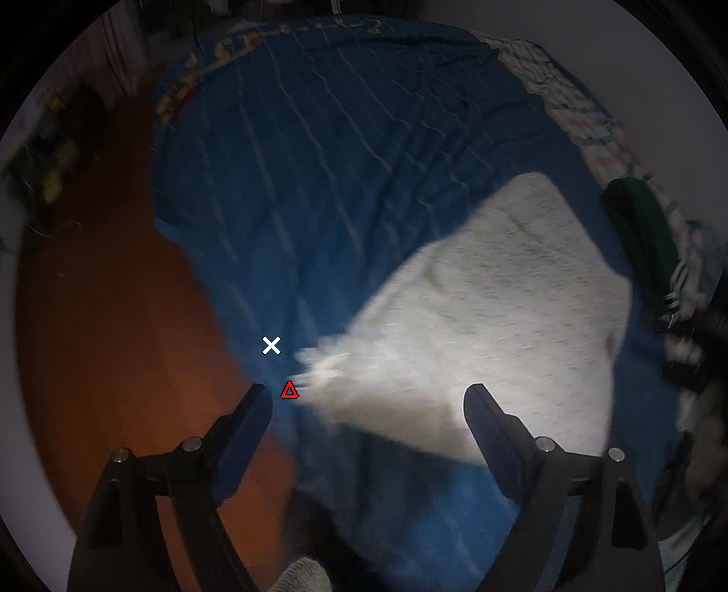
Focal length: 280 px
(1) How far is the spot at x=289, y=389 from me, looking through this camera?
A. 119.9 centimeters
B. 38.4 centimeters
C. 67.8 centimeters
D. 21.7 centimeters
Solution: D
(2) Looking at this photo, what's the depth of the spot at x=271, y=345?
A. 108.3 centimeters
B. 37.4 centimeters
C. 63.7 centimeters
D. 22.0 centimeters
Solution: D
